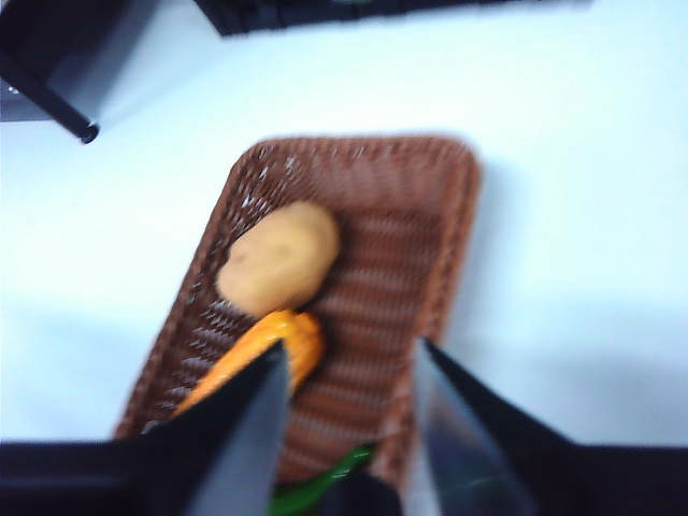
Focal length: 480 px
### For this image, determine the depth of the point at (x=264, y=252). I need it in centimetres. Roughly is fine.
~32 centimetres.

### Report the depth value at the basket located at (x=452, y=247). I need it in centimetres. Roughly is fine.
~28 centimetres.

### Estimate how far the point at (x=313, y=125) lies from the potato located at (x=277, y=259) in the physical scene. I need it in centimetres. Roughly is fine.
~19 centimetres.

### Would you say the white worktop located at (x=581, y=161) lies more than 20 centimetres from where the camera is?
Yes.

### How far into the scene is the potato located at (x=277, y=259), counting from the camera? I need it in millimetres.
~313 millimetres.

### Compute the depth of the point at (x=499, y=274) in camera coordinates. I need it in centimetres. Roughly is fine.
~33 centimetres.

